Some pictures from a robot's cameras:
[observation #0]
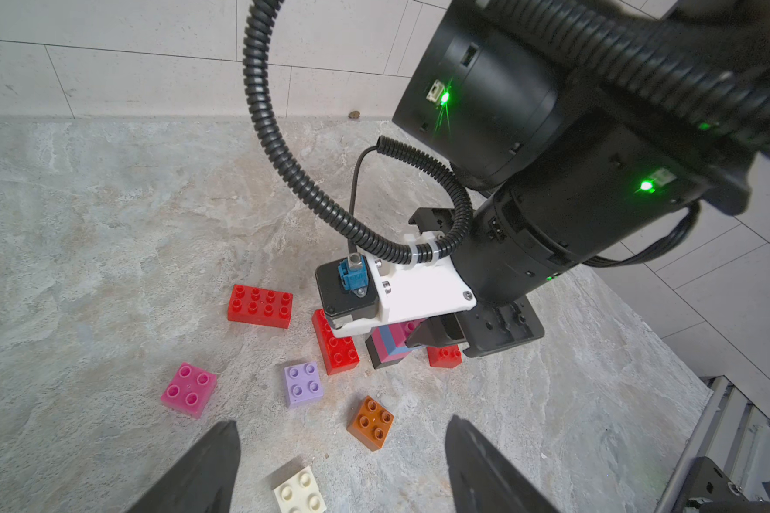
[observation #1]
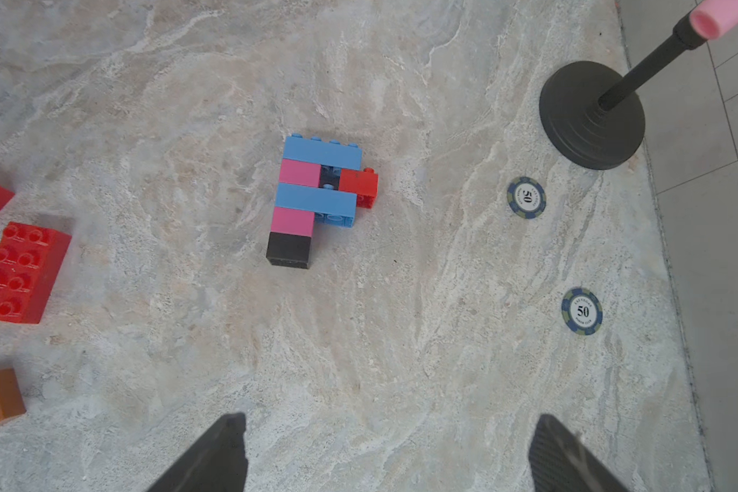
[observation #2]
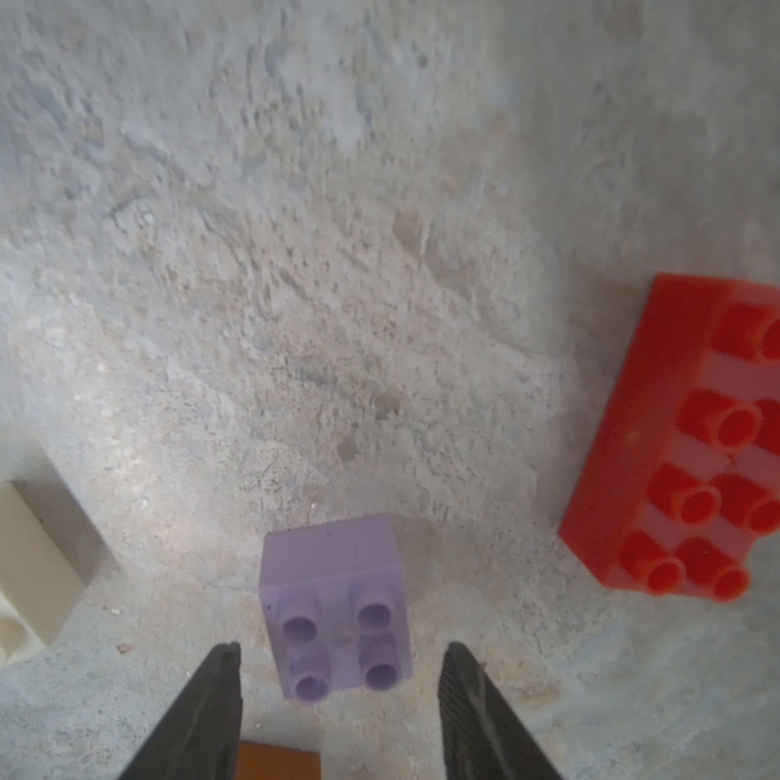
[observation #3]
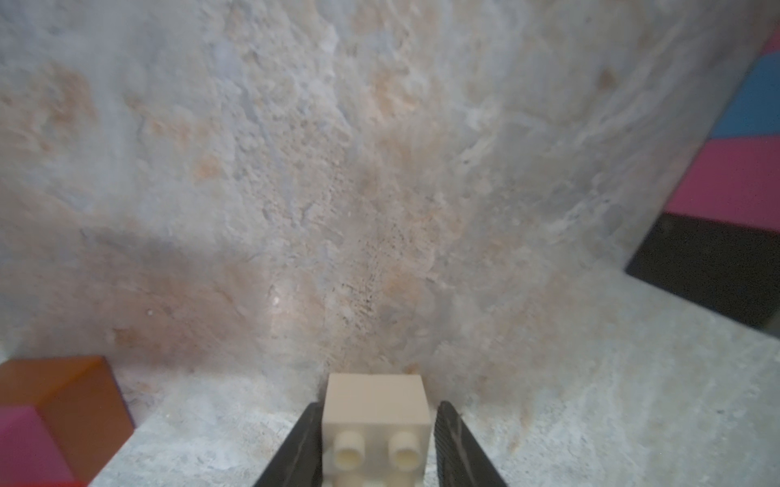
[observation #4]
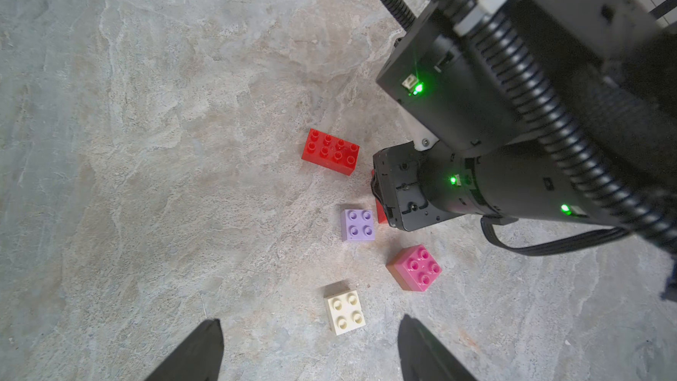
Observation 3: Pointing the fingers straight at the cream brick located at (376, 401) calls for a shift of 0.1 cm to the left and 1.3 cm up.
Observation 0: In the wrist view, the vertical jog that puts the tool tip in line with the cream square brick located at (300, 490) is 15.7 cm down.
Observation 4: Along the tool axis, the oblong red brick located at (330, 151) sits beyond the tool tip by 21.2 cm.
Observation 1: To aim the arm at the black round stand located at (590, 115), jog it 20.8 cm to the right and 1.4 cm up.
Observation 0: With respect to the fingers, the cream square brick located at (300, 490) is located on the left.
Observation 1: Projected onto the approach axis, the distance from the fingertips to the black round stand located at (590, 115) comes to 31.7 cm.
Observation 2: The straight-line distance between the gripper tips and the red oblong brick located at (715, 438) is 8.7 cm.
